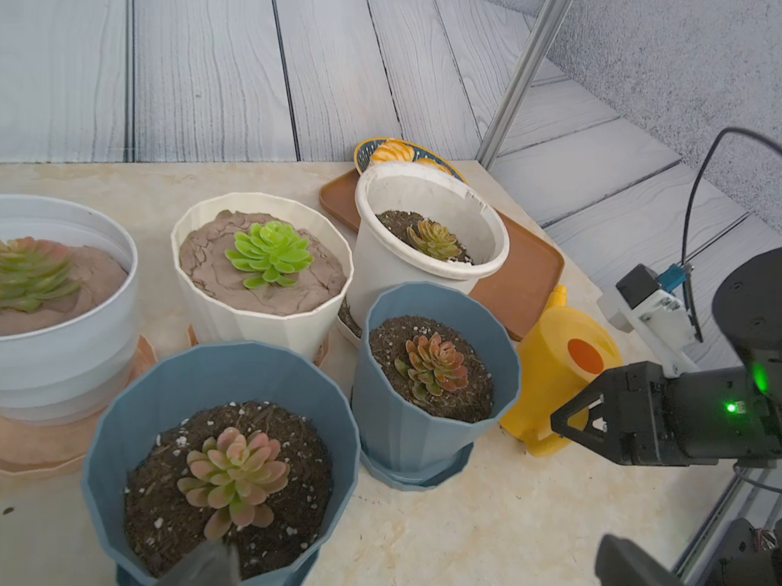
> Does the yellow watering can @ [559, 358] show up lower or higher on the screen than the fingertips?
higher
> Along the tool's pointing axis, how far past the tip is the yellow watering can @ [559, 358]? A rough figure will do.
25 centimeters
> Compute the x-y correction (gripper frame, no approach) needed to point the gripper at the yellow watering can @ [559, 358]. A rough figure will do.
14 centimeters right and 10 centimeters down
